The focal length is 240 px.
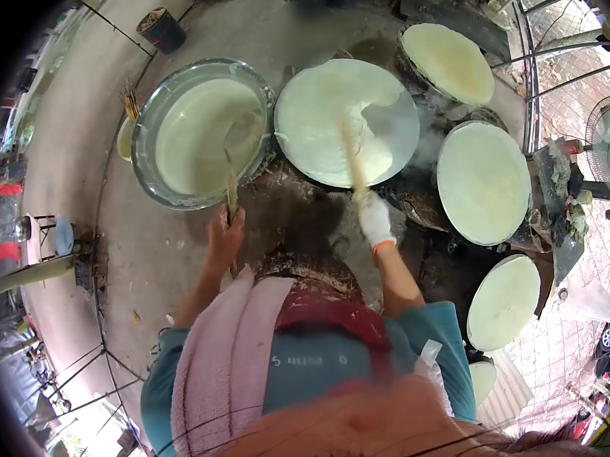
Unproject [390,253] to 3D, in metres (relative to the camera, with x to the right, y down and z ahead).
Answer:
(0.176, 0.051, 0.460)

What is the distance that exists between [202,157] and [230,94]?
9.72 inches

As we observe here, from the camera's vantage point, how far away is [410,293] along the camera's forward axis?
0.420 meters

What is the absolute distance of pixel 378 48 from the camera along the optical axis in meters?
1.214

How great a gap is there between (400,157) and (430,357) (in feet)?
1.626

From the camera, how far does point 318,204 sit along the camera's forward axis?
132.6 centimetres

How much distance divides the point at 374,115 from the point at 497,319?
799mm

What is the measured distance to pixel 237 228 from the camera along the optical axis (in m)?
0.405

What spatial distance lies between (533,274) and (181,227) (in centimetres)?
185.2

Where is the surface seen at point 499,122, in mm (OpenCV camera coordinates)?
(1041, -625, 863)

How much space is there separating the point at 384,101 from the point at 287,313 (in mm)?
574

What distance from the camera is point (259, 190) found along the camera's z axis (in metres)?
1.330

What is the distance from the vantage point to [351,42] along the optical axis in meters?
1.221

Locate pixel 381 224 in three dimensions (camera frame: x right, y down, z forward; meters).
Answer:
(0.163, -0.010, 0.484)

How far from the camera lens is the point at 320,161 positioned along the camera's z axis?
57.0cm

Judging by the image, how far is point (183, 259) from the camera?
4.657ft

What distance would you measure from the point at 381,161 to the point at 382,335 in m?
0.418

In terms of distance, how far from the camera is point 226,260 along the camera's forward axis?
1.300ft
